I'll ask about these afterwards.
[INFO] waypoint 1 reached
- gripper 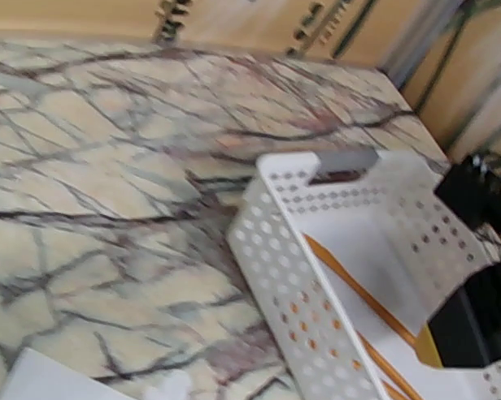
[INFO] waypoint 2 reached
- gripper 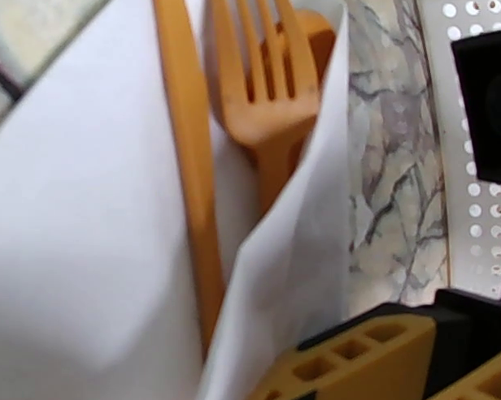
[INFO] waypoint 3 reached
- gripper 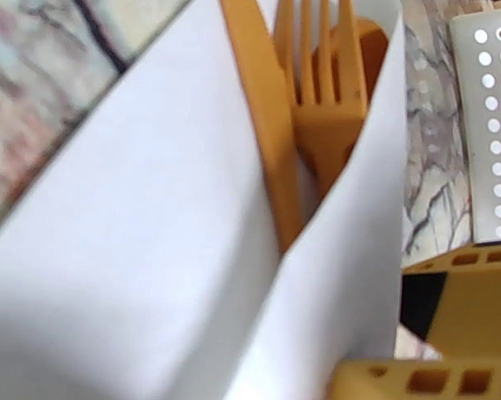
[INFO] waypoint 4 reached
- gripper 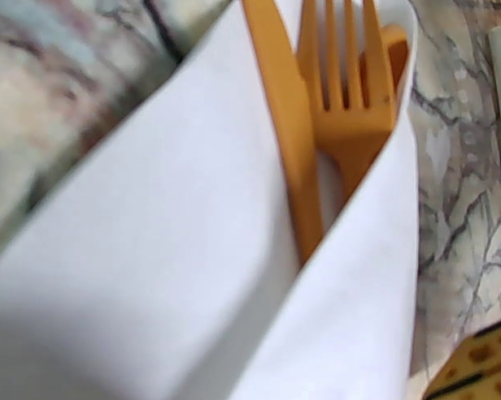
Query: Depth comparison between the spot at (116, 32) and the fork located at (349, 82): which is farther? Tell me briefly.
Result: Probably the fork located at (349, 82).
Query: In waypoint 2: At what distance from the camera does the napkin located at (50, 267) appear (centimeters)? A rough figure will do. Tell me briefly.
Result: Around 9 cm.
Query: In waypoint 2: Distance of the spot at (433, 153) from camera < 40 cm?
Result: yes
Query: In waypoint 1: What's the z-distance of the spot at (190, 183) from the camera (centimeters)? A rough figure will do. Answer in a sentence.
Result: That's 47 cm.
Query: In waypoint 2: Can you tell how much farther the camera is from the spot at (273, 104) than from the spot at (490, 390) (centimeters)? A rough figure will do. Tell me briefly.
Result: 3 cm.
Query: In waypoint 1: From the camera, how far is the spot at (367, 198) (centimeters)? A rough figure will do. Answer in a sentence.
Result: The spot at (367, 198) sits about 52 cm away.
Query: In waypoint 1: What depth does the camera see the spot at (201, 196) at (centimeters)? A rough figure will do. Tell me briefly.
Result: Approximately 46 cm.
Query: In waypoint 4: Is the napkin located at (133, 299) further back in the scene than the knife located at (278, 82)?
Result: no
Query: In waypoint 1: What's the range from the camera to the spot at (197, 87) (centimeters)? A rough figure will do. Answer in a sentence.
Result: It's about 56 cm away.
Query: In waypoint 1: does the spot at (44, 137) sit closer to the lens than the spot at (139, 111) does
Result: yes
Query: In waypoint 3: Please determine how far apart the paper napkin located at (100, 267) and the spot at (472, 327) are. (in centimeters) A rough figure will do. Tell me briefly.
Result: About 14 cm, straight-line.
